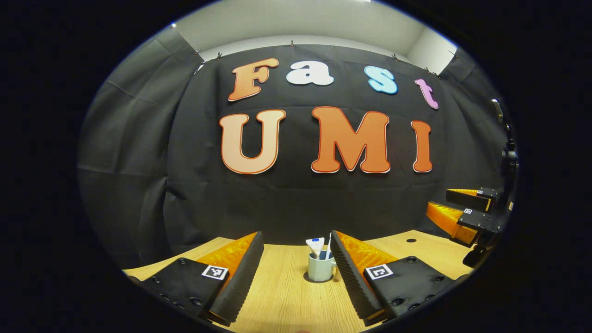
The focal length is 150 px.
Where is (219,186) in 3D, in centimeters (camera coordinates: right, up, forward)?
(-34.7, -7.9, 60.6)

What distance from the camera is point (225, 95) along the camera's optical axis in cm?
61.1

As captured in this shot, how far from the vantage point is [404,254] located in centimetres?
41.4

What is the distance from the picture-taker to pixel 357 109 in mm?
607

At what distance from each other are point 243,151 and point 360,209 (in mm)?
594

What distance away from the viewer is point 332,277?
34.4 centimetres

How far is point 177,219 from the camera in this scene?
1.713 ft

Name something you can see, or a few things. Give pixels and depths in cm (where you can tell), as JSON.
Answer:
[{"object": "thin white toothbrush", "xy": [328, 246]}, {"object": "wooden desktop", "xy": [287, 296]}, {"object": "pale mug-shaped cup", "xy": [320, 269], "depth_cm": 32.6}]

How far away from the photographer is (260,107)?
608 mm

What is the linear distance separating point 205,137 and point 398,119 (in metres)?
0.990

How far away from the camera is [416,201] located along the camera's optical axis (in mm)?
598

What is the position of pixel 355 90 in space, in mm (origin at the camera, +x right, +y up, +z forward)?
(301, 465, 610)

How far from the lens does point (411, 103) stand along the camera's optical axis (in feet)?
1.994

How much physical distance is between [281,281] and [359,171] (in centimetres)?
57.3

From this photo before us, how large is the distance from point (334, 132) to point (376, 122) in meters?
0.238
